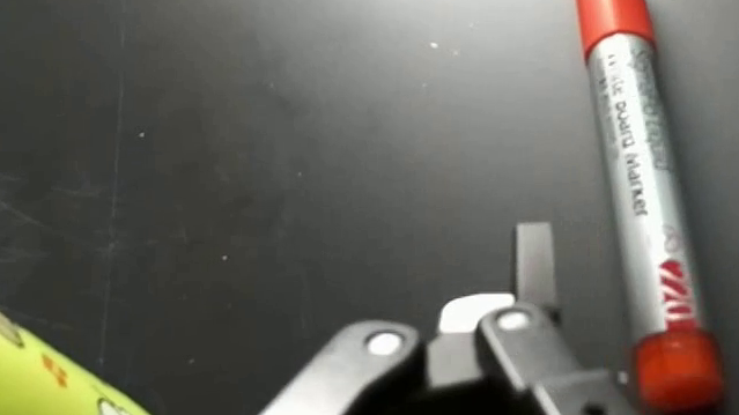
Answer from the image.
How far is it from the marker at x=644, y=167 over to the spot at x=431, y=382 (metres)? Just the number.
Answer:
0.086
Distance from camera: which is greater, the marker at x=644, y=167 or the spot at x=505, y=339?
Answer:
marker at x=644, y=167
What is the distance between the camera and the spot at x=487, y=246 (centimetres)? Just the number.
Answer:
20.3
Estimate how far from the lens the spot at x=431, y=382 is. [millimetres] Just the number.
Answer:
118
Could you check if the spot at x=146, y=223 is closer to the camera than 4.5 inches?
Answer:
No.
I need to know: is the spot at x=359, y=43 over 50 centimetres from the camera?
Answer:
No.
